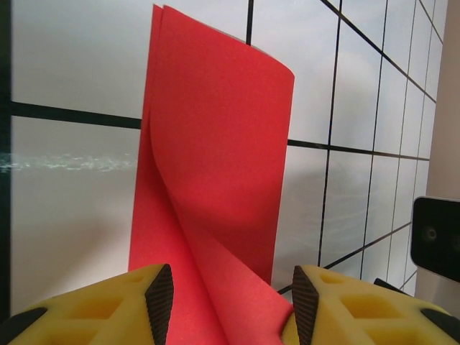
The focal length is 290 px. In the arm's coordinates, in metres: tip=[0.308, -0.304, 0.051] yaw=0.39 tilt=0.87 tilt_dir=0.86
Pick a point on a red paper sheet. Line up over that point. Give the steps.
Red paper sheet: pixel (218, 98)
Going straight down, the gripper lands at: (163, 247)
Error right in the picture: about 0.031 m
Error up in the picture: about 0.065 m
Picture right, in the arm's axes = (cos(yaw), sin(yaw)) = (cos(0.39), sin(0.39)) = (0.925, 0.380)
Picture up, in the arm's axes = (-sin(yaw), cos(yaw)) = (-0.380, 0.925)
Move = error right * picture right + error up * picture up = 0.031 * (0.925, 0.380) + 0.065 * (-0.380, 0.925) = (0.004, 0.072) m
Target = tip + move = (0.308, -0.304) + (0.004, 0.072) = (0.312, -0.232) m
Length of the move = sqrt(0.004^2 + 0.072^2) = 0.072 m
Lined up before the move (within 0.02 m)? 0.072 >= 0.02, so no
